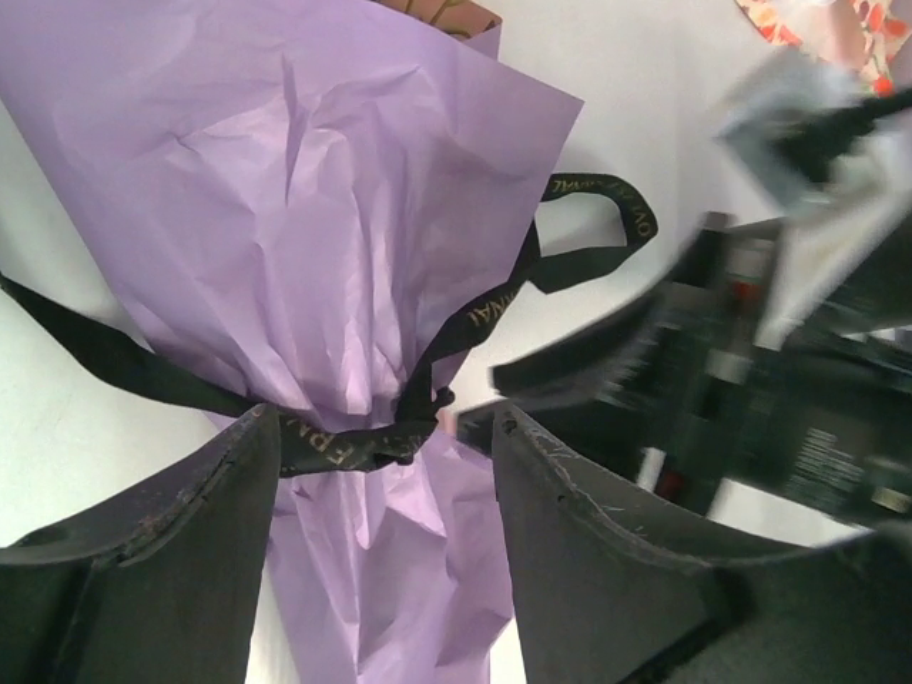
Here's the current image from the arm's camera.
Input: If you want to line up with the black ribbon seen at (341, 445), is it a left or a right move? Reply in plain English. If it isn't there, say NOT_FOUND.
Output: Relative to my fingers, the black ribbon seen at (341, 445) is on my left.
